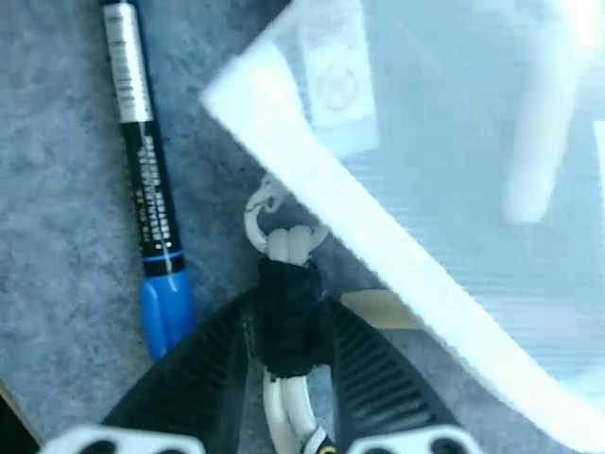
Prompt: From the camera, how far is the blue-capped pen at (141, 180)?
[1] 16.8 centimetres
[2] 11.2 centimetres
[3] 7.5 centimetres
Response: 2

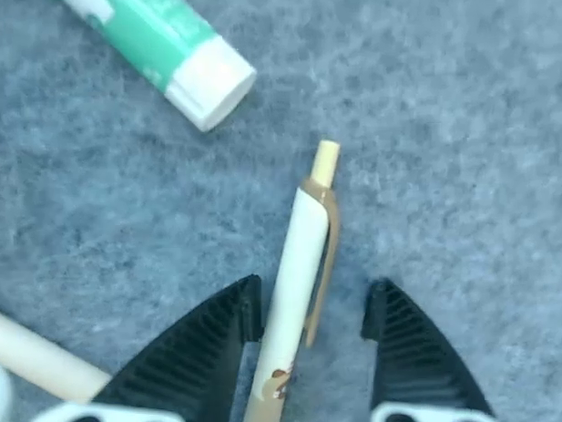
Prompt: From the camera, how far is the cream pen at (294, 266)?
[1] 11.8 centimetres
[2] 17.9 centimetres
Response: 1

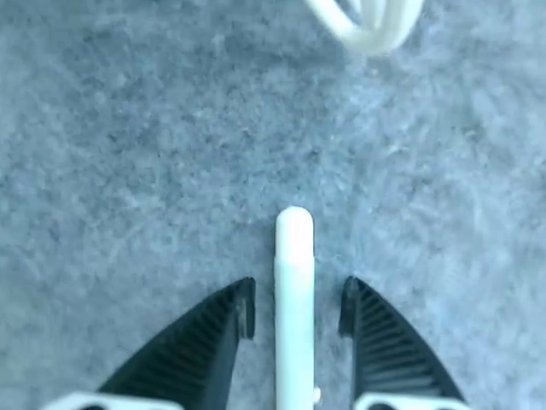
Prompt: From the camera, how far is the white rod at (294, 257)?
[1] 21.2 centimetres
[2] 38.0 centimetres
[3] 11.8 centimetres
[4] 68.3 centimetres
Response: 3

